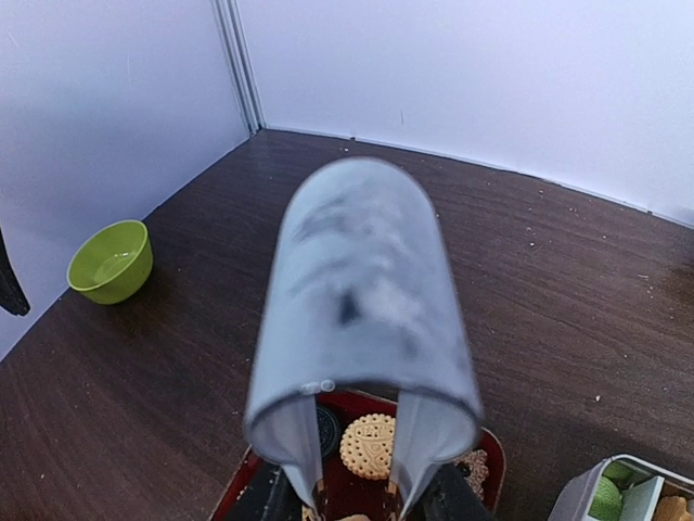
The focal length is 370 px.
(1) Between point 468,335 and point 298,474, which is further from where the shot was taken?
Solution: Point 468,335.
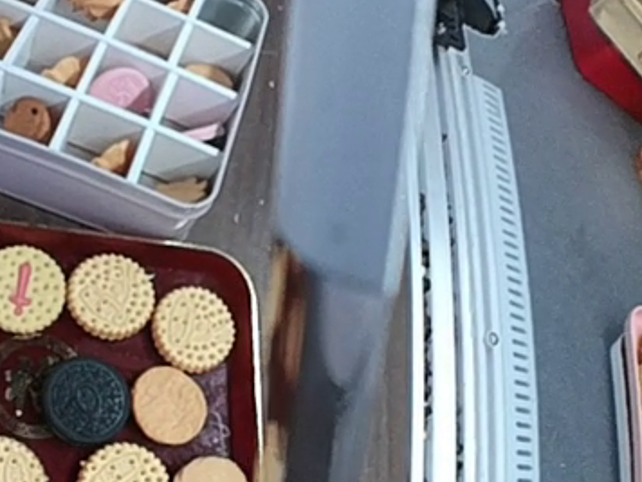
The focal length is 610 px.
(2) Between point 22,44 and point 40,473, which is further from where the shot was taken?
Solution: Point 22,44.
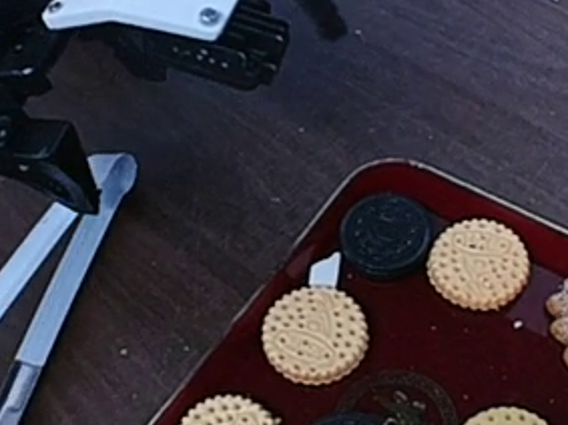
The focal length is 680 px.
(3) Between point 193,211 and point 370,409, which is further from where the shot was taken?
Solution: Point 193,211.
